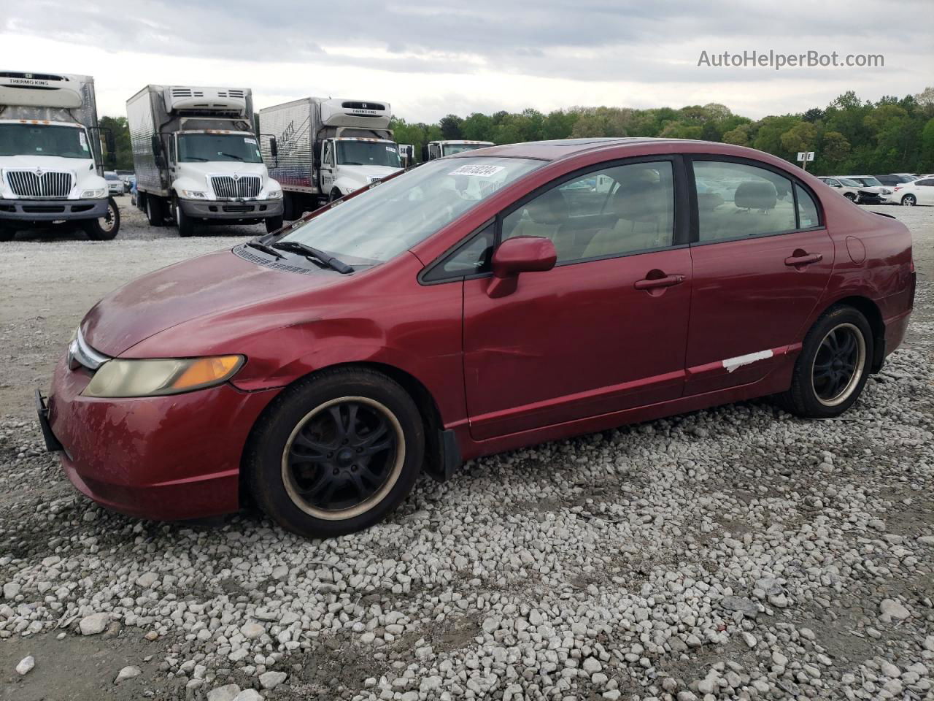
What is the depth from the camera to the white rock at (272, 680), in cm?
232.6
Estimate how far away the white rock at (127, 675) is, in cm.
233.6
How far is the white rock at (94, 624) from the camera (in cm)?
256.2
